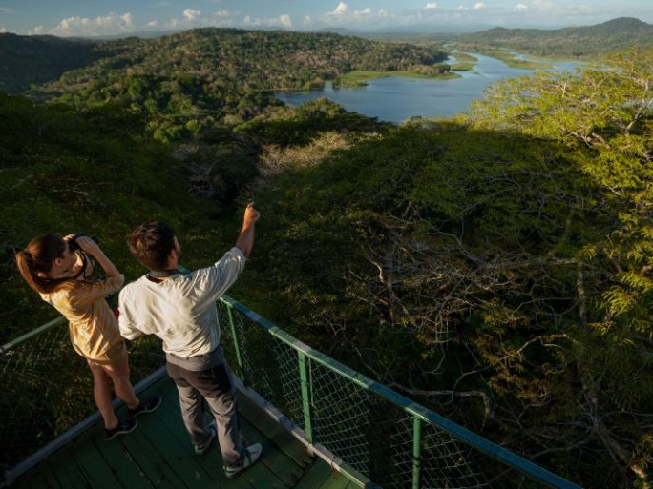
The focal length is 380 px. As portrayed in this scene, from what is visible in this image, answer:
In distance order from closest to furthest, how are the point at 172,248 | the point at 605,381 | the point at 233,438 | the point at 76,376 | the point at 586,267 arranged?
the point at 172,248
the point at 233,438
the point at 76,376
the point at 605,381
the point at 586,267

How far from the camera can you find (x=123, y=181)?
10.7 m

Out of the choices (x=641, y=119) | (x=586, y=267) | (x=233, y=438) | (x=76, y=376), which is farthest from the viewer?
(x=641, y=119)

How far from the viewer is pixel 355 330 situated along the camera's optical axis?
8.03 m

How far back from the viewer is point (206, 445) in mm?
2488

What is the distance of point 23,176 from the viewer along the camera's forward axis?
7738mm

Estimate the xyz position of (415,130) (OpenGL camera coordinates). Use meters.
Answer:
(3.36, 4.34, -14.42)

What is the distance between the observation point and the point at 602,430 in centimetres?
523

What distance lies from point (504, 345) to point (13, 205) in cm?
943

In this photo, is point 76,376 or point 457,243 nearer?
point 76,376

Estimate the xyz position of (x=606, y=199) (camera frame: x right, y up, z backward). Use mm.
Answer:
(5470, 880, -7605)

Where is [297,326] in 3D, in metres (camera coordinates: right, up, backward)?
(-0.63, -1.76, -8.05)

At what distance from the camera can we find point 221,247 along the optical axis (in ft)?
33.0

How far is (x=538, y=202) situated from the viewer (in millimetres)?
8803

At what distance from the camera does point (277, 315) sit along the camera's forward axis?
7870 millimetres

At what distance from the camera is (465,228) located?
406 inches

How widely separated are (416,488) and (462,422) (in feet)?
16.3

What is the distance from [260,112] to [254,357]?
1780 inches

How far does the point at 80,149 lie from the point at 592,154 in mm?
13801

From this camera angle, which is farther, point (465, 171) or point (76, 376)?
point (465, 171)

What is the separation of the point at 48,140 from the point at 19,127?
28.9 inches

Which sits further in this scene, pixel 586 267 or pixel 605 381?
pixel 586 267

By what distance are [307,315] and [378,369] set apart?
1926mm
